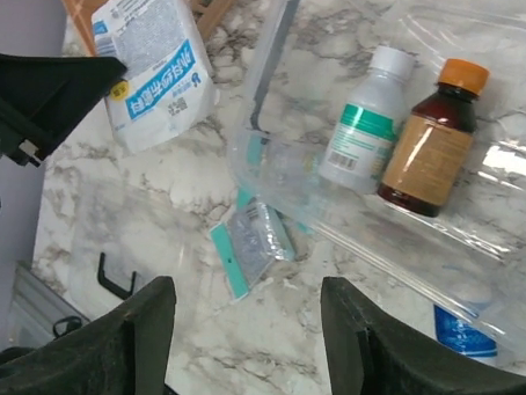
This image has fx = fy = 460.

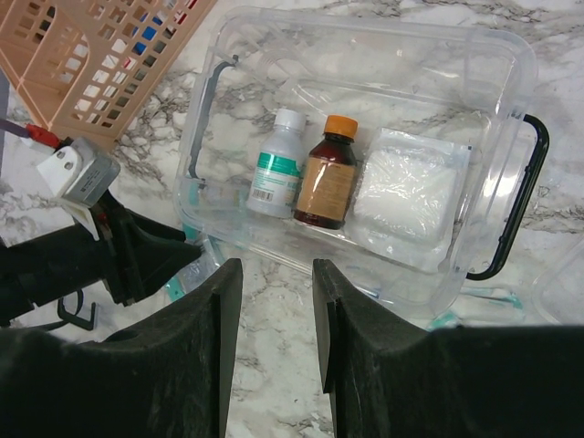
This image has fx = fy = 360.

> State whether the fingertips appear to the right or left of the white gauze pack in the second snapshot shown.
Left.
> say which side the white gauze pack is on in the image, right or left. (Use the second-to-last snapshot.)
Left.
